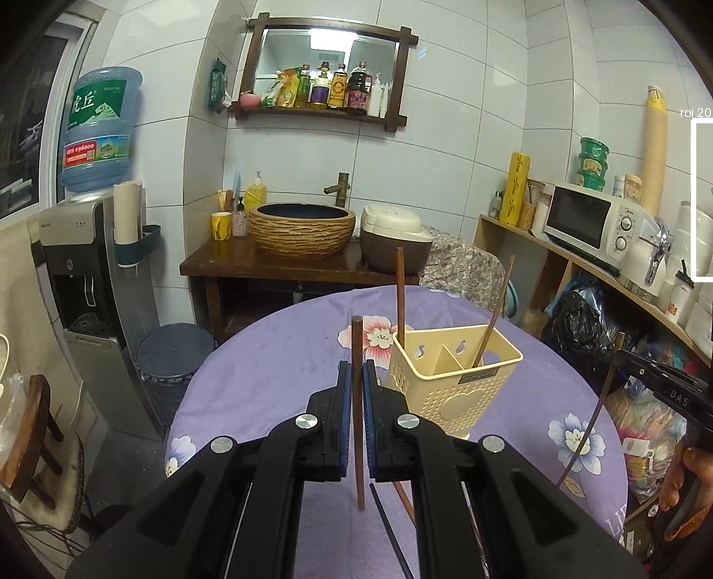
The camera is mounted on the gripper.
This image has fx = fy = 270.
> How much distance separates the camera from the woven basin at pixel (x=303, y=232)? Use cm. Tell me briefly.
I'd say 79.6cm.
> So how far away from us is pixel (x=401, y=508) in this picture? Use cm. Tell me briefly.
Maybe 23.5cm.
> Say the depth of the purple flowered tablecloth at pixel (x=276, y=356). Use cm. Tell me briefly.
The depth is 43.7cm.
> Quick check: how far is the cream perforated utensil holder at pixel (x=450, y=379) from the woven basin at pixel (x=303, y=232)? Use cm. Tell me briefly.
The distance is about 67.5cm.
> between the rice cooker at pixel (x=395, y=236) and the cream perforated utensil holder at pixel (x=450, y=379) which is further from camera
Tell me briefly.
That's the rice cooker.
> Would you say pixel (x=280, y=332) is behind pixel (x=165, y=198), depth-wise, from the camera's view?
No.
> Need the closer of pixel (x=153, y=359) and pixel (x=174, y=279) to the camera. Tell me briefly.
Pretty sure it's pixel (x=153, y=359).
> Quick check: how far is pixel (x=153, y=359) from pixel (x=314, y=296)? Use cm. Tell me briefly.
Just about 67.4cm.
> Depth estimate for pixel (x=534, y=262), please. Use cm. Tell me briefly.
Roughly 111.6cm.
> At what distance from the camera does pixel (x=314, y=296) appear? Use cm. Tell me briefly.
Somewhere near 111.2cm.
